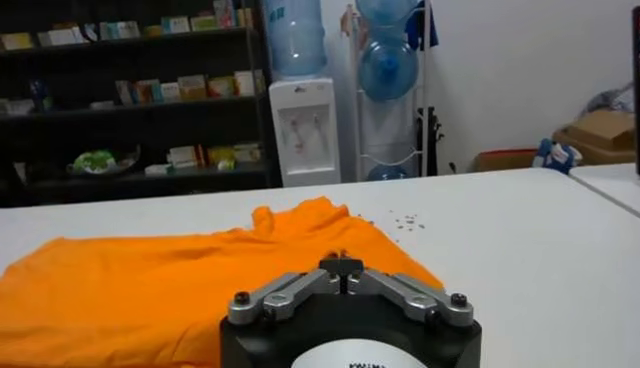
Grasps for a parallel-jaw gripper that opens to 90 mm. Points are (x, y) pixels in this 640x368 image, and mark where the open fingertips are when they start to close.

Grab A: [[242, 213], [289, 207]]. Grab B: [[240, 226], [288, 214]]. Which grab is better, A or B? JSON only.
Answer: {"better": "B", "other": "misses"}

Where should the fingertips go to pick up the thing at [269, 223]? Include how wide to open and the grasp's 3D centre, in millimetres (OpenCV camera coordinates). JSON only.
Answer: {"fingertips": [[239, 226], [289, 216]], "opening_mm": 76, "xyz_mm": [-88, 50, 496]}

